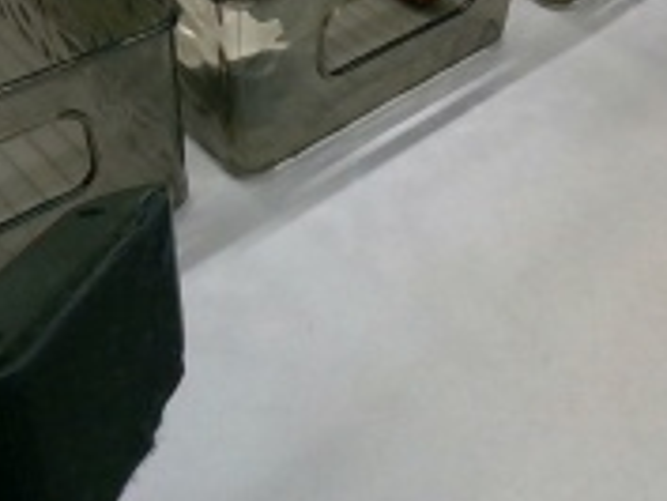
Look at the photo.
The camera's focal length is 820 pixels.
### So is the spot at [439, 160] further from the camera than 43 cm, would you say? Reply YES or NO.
NO

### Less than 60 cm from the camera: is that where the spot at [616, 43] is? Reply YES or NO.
YES

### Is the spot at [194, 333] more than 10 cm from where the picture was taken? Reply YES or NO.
YES

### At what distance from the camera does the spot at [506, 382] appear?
25.0 cm

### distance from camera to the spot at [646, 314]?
26.7 cm

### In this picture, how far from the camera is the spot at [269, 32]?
25.2 cm

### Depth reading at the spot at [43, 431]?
7.2 cm

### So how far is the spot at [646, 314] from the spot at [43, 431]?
23.4 cm

